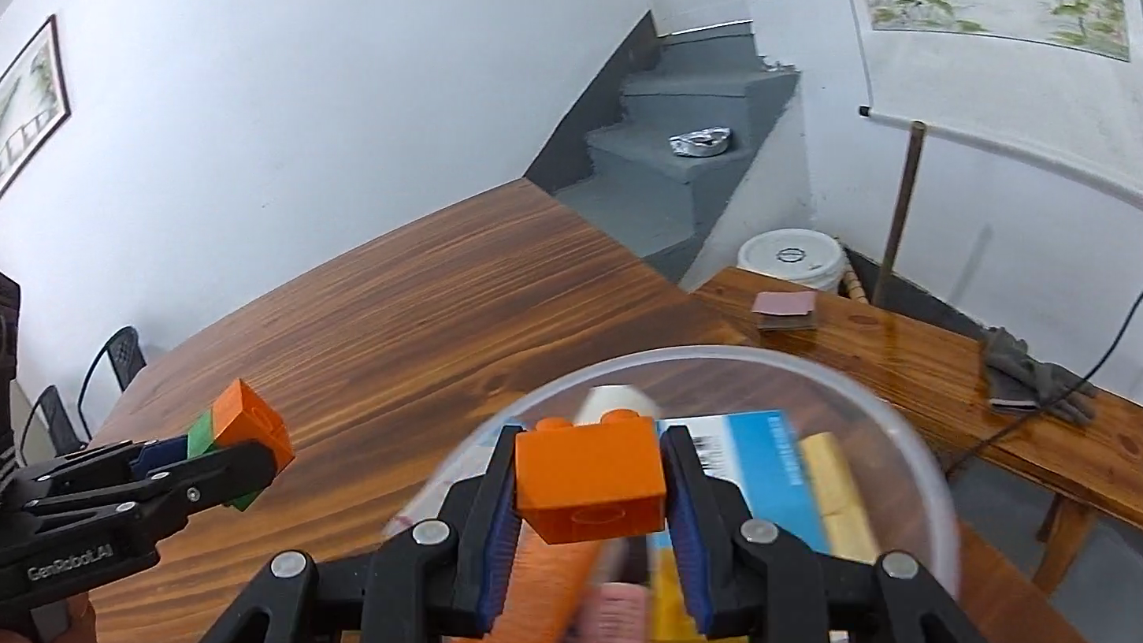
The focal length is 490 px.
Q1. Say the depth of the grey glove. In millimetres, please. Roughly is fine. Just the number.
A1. 508

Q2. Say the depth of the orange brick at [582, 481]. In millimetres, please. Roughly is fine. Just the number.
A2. 93

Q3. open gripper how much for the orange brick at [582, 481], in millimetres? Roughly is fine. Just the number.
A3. 30

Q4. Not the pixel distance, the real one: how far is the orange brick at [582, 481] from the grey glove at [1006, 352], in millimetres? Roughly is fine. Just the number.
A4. 725

